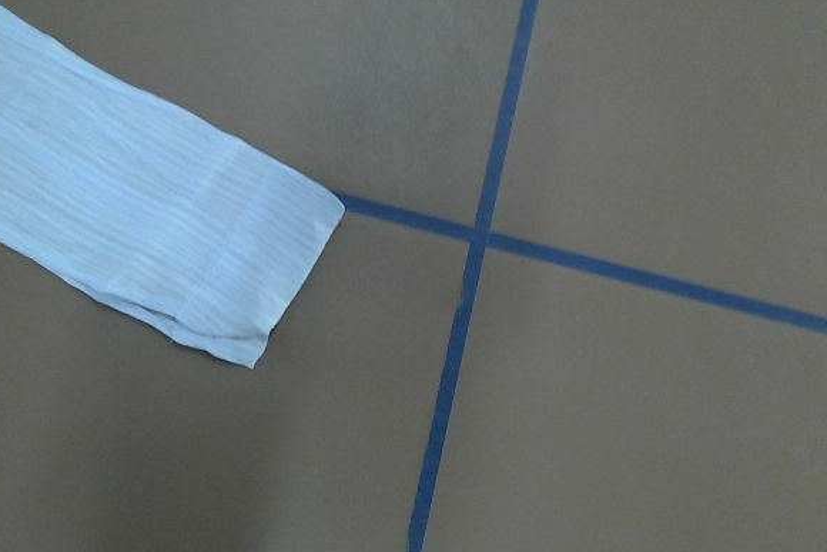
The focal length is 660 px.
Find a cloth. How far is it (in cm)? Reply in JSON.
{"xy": [150, 208], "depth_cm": 38.7}
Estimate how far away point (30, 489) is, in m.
0.360
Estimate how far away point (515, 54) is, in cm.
42.5
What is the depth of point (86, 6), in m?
0.404
